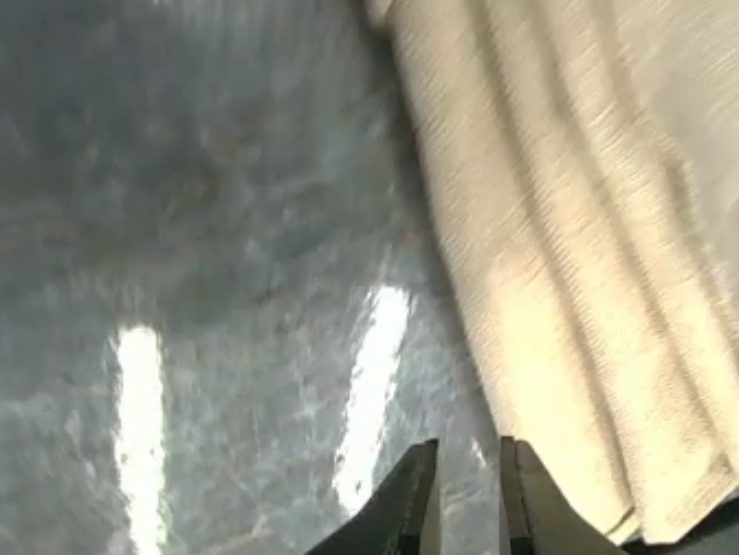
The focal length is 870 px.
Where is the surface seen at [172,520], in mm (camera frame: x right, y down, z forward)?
(-41, 51, 183)

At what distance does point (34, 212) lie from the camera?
0.432ft

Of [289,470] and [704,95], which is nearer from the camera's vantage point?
[704,95]

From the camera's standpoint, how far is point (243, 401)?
173 mm

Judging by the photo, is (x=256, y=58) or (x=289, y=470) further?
(x=289, y=470)

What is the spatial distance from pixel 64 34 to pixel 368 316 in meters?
0.08

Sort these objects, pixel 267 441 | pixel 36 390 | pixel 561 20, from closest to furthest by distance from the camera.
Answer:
pixel 561 20, pixel 36 390, pixel 267 441

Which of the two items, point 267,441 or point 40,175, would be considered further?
point 267,441

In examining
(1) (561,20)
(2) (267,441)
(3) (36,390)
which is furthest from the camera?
(2) (267,441)

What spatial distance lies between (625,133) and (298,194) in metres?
0.06

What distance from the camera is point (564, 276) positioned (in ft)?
0.53

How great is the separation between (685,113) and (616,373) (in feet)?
0.20

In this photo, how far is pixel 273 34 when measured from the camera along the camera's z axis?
0.13 m

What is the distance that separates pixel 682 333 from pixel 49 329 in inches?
4.68

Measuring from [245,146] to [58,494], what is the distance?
0.08 m

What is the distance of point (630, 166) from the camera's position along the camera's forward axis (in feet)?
0.47

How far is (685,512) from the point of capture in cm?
22.5

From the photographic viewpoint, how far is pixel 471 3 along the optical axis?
124 millimetres

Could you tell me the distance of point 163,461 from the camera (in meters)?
0.17

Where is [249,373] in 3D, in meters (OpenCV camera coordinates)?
(-0.023, 0.019, 0.170)

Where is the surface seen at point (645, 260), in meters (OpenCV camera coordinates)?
(0.052, -0.003, 0.158)

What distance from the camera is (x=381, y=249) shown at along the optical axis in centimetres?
16.7
